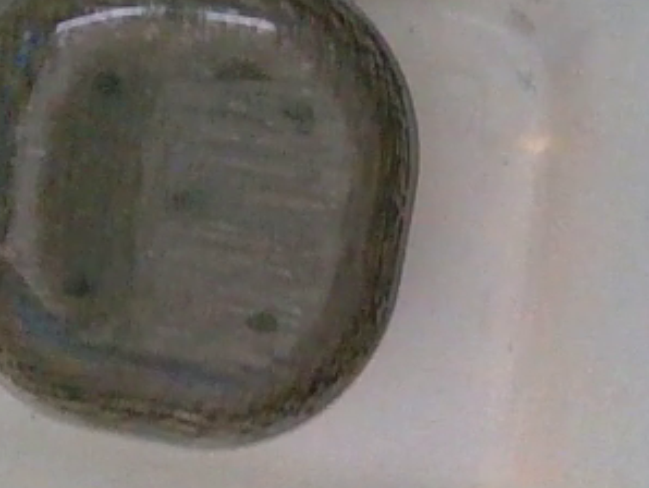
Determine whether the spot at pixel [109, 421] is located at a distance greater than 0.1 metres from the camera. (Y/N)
Y.
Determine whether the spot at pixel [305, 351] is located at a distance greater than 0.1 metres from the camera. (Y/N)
Y.
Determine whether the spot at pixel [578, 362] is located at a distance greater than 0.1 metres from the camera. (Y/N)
Y.
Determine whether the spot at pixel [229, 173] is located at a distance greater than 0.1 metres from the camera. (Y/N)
Y.
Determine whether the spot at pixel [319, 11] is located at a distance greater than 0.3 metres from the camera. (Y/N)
N.
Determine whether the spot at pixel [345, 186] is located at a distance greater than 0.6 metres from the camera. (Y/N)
N.
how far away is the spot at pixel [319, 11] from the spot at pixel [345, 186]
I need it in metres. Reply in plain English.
Looks like 0.054 metres.
